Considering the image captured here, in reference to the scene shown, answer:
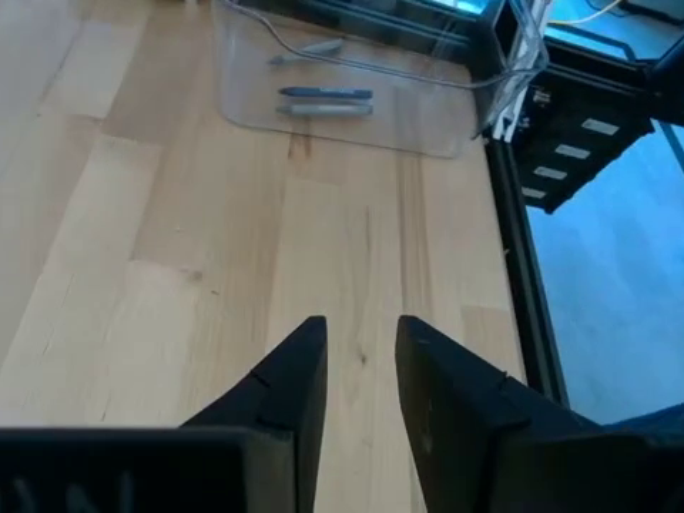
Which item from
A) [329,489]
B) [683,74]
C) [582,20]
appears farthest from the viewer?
[582,20]

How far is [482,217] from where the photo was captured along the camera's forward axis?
1.326 feet

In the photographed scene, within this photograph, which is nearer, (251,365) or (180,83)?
(251,365)

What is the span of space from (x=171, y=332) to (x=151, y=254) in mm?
57

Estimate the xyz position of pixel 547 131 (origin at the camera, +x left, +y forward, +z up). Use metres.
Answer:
(-0.252, 0.577, 0.153)

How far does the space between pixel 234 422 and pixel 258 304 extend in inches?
9.71

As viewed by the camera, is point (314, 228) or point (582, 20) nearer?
point (314, 228)

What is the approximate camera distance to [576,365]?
4.337 feet

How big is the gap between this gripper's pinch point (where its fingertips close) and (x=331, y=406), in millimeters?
188

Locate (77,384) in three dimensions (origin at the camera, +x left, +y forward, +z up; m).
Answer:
(0.146, 0.246, -0.071)

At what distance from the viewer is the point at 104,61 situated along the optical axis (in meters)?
0.370

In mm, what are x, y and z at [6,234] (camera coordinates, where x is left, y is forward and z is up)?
(209, 275, 14)

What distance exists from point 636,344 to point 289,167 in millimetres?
1460

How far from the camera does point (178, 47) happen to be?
0.402 meters

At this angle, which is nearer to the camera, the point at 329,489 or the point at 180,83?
the point at 329,489

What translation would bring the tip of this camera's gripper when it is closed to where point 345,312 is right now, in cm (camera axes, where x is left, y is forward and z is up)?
(0.3, 20.9, -1.9)

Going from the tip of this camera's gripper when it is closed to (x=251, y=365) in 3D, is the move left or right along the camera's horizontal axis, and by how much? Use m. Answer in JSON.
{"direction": "left", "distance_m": 0.061}

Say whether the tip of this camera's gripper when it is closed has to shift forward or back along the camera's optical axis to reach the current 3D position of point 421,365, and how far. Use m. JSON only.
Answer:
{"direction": "back", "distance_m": 0.026}

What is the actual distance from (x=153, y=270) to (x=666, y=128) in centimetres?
256.0

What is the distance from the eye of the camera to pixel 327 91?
1.375 feet

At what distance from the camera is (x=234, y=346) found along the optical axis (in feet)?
0.930

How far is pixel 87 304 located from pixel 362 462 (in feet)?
0.622

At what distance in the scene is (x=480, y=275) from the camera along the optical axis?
371mm

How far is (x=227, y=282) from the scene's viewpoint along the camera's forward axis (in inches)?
11.96

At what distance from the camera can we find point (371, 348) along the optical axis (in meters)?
0.310

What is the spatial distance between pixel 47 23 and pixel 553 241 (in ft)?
5.020

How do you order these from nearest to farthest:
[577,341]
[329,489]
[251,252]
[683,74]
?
[329,489], [251,252], [683,74], [577,341]
